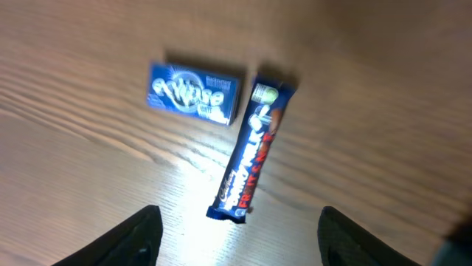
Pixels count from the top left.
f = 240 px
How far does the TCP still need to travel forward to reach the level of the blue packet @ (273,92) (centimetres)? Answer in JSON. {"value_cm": 11.5}
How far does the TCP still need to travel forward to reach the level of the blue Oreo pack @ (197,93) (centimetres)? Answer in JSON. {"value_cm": 12.0}
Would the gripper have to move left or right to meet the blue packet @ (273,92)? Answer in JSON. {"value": "right"}
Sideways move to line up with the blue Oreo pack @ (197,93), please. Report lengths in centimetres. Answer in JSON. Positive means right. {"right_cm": -3.3}
